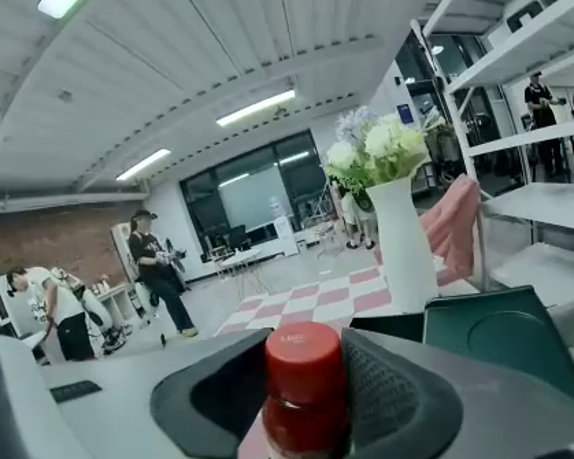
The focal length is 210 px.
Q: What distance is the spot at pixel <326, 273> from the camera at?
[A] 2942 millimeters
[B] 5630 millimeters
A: A
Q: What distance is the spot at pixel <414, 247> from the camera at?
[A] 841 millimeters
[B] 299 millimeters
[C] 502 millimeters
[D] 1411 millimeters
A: B
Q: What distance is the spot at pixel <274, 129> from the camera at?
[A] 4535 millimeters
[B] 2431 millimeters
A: A
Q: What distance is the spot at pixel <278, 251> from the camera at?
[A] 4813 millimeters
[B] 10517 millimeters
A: A
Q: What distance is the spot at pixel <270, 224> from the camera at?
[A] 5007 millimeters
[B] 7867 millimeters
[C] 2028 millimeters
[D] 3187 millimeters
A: A
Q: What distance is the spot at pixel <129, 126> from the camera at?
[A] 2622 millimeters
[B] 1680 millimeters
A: A
